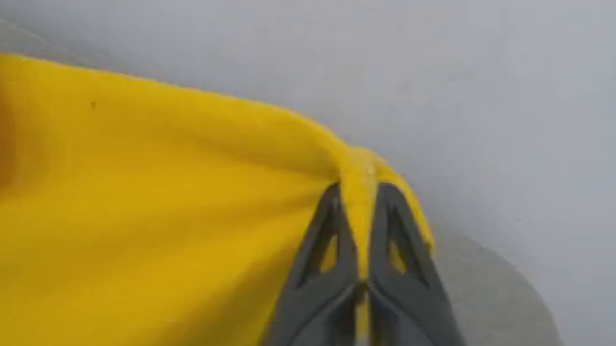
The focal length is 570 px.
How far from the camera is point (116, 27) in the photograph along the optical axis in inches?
17.16

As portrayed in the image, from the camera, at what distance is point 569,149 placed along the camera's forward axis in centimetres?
42.0

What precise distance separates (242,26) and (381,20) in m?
0.101

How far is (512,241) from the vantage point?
20.15 inches

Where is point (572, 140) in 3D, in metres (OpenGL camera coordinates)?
(0.197, 0.024, -0.412)

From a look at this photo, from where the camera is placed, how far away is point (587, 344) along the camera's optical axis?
60.9 cm

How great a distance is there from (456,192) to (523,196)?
5.6 centimetres

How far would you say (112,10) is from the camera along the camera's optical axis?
1.399 feet

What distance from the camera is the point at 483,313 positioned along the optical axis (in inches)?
15.02

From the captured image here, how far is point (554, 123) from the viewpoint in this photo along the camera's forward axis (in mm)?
405

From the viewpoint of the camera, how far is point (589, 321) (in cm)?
57.6

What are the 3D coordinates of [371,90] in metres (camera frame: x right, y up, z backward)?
(0.047, 0.062, -0.424)

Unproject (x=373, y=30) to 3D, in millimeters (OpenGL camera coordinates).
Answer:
(44, 97, -384)

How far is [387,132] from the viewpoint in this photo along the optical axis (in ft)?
1.481

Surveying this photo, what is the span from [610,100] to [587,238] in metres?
0.158
